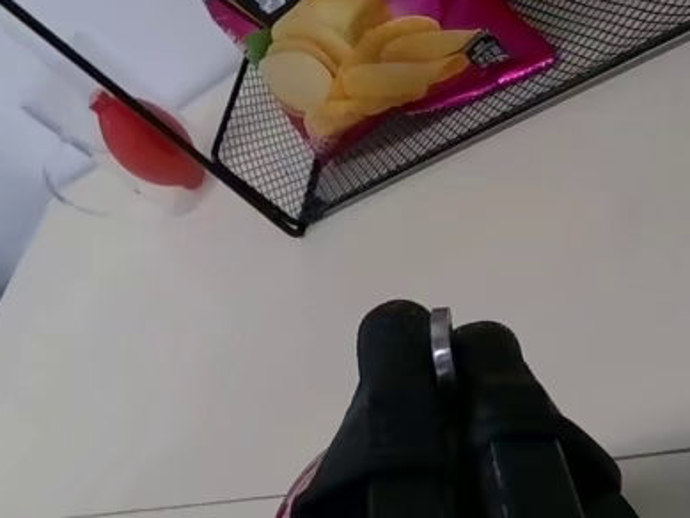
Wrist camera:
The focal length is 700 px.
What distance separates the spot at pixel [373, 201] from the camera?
34.6 cm
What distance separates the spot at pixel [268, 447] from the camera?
29.5 cm
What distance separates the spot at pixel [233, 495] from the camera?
29.3 cm
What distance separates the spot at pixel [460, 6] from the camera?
29.0 cm
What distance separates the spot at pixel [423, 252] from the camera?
29.8 cm
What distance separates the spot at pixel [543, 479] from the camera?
6.4 cm
